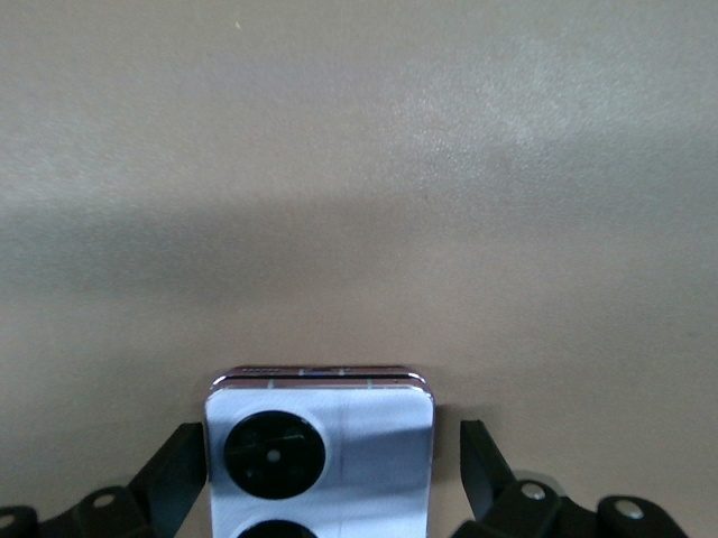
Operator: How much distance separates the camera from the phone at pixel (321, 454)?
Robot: Roughly 14 cm
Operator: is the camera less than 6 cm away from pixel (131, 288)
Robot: No
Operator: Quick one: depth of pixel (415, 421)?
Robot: Roughly 14 cm
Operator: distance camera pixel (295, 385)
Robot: Roughly 14 cm
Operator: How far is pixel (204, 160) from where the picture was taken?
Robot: Roughly 14 cm
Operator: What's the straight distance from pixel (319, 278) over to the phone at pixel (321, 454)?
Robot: Roughly 6 cm
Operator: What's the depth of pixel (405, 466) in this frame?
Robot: Roughly 14 cm
